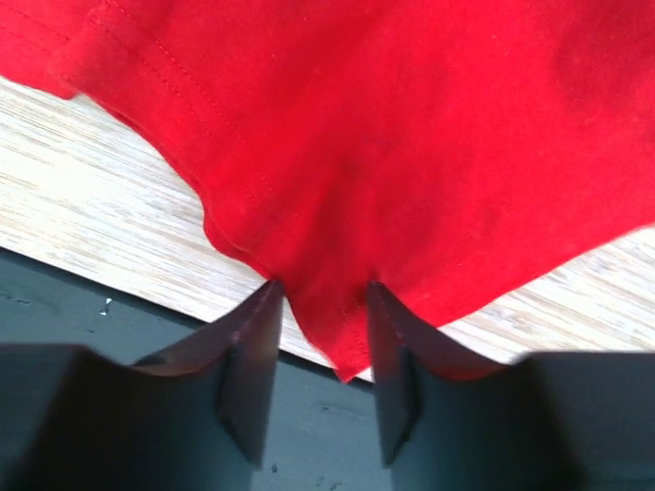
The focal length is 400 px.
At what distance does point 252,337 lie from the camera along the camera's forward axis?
0.094 m

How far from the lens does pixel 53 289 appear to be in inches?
5.99

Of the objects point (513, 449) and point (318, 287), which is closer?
point (513, 449)

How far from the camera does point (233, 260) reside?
148 millimetres

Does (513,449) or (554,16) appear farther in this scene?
(554,16)

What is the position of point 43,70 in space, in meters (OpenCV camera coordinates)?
(-0.085, -0.052, 0.118)

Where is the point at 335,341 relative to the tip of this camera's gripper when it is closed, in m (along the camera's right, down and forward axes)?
(0.005, 0.020, 0.008)

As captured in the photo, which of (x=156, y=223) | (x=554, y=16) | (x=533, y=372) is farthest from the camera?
(x=156, y=223)

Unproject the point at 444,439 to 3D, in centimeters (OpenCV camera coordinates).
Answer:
(1.7, 2.8, 5.8)

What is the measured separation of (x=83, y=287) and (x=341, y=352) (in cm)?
10.2

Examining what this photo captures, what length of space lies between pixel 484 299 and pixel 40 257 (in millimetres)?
167

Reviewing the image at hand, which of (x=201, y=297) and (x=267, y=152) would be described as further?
(x=201, y=297)

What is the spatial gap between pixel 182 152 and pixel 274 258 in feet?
0.153

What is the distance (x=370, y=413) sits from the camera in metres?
0.177

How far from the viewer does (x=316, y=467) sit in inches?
7.46

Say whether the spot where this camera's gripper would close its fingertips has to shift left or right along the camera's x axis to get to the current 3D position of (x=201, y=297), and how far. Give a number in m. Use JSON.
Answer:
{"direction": "left", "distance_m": 0.047}

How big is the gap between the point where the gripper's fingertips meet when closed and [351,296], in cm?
1.1

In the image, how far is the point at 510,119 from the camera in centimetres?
12.5

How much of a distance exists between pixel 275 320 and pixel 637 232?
5.21 inches

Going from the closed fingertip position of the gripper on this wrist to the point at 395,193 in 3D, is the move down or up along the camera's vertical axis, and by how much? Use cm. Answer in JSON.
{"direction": "up", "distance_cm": 3.5}

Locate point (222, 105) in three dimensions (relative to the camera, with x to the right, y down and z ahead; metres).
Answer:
(-0.033, -0.043, 0.124)

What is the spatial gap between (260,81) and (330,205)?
4.4 centimetres

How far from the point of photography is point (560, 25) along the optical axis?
0.113 m

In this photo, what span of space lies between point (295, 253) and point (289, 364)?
0.053 metres

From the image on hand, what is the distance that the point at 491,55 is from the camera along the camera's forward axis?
11.7cm

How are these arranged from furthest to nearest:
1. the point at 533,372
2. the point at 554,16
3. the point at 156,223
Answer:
the point at 156,223 → the point at 554,16 → the point at 533,372

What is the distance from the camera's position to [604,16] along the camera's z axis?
111mm
